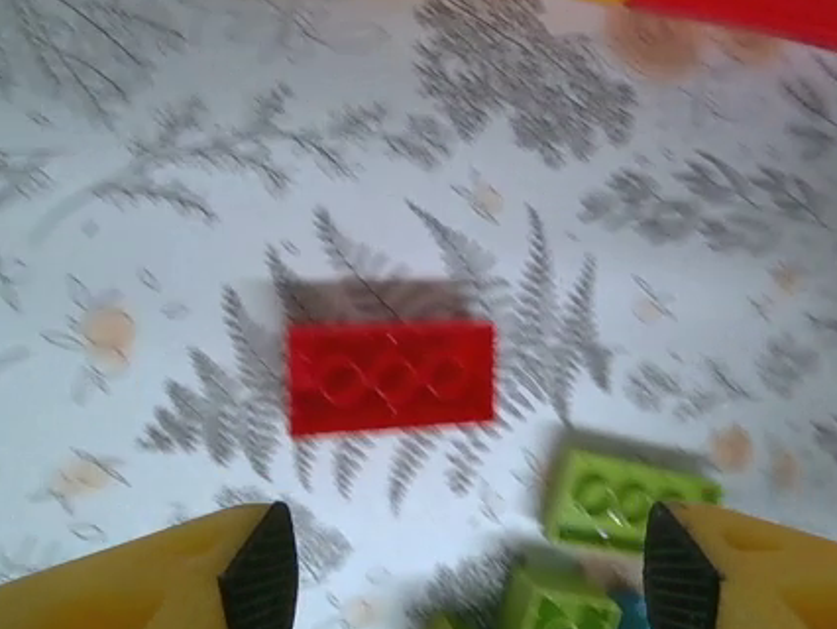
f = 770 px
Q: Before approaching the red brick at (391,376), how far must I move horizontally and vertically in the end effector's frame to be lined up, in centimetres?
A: 2.2 to the left, then 6.1 down
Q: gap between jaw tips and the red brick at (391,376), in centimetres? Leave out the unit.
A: 13.9
